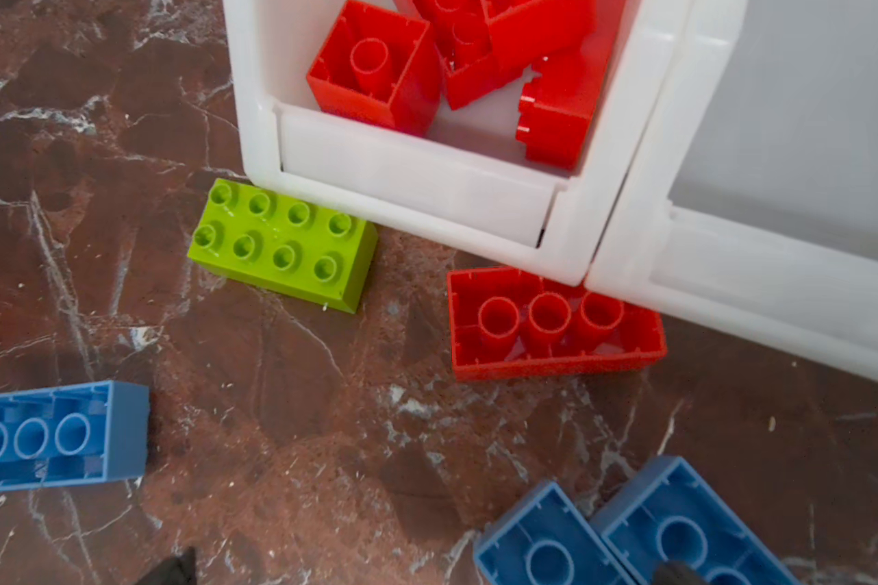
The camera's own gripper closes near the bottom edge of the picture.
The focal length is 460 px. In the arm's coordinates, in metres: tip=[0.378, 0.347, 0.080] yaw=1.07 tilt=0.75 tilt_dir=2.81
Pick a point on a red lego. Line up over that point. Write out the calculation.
Red lego: at (531, 325)
Going straight down, the gripper lands at: (440, 530)
Offset right in the picture ~ 0.033 m
Offset up in the picture ~ 0.061 m
Picture right, in the arm's axes = (cos(yaw), sin(yaw)) = (cos(1.07), sin(1.07)) = (0.480, 0.877)
Picture up, in the arm's axes = (-sin(yaw), cos(yaw)) = (-0.877, 0.480)
Move = offset right * picture right + offset up * picture up = 0.033 * (0.480, 0.877) + 0.061 * (-0.877, 0.480) = (-0.038, 0.058) m
Target = tip + move = (0.378, 0.347) + (-0.038, 0.058) = (0.340, 0.405) m
Distance to move = sqrt((-0.038)**2 + 0.058**2) = 0.069 m
Lined up to begin with (within 0.02 m)? 0.069 >= 0.02, so no
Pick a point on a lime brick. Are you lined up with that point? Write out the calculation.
Lime brick: at (266, 240)
Going straight down, the gripper lands at: (440, 530)
Offset right in the picture ~ -0.060 m
Offset up in the picture ~ 0.095 m
Picture right, in the arm's axes = (cos(yaw), sin(yaw)) = (cos(1.07), sin(1.07)) = (0.480, 0.877)
Picture up, in the arm's axes = (-sin(yaw), cos(yaw)) = (-0.877, 0.480)
Move = offset right * picture right + offset up * picture up = -0.060 * (0.480, 0.877) + 0.095 * (-0.877, 0.480) = (-0.112, -0.007) m
Target = tip + move = (0.378, 0.347) + (-0.112, -0.007) = (0.266, 0.340) m
Distance to move = sqrt((-0.112)**2 + (-0.007)**2) = 0.112 m
Lined up (within 0.02 m)? 0.112 >= 0.02, so no
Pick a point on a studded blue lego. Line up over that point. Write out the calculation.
Studded blue lego: at (56, 437)
Going straight down, the gripper lands at: (440, 530)
Offset right in the picture ~ -0.130 m
Offset up in the picture ~ 0.030 m
Picture right, in the arm's axes = (cos(yaw), sin(yaw)) = (cos(1.07), sin(1.07)) = (0.480, 0.877)
Picture up, in the arm's axes = (-sin(yaw), cos(yaw)) = (-0.877, 0.480)
Move = offset right * picture right + offset up * picture up = -0.130 * (0.480, 0.877) + 0.030 * (-0.877, 0.480) = (-0.089, -0.100) m
Target = tip + move = (0.378, 0.347) + (-0.089, -0.100) = (0.289, 0.247) m
Distance to move = sqrt((-0.089)**2 + (-0.100)**2) = 0.134 m
Lined up to begin with (within 0.02 m)? 0.134 >= 0.02, so no
